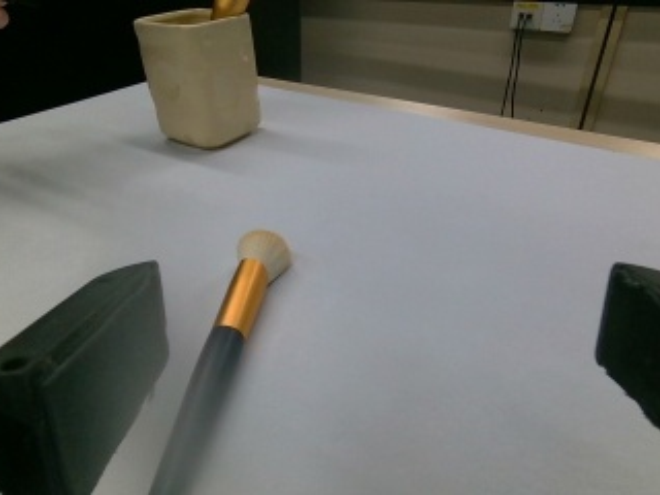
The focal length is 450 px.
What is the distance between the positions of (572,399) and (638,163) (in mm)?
275

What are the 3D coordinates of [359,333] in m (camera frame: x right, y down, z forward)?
(0.015, 0.043, 0.224)

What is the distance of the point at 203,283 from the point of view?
0.261 meters

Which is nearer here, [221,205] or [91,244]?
[91,244]

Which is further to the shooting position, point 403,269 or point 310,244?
point 310,244

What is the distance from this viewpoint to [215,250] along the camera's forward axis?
28.8cm

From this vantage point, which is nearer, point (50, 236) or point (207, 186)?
point (50, 236)

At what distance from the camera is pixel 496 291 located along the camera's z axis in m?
0.245

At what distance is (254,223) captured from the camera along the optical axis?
0.313 metres

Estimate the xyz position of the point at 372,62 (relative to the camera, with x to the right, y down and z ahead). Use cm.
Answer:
(15.5, -67.2, 162.2)

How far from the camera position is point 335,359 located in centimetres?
21.0

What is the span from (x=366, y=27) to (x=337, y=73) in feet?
0.681

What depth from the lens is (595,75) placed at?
1285 millimetres

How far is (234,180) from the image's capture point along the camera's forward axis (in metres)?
0.370

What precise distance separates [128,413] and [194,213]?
266 millimetres

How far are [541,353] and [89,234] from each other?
0.290 meters

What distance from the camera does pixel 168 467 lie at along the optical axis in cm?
16.2

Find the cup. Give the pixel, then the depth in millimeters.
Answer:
(201, 79), 382 millimeters
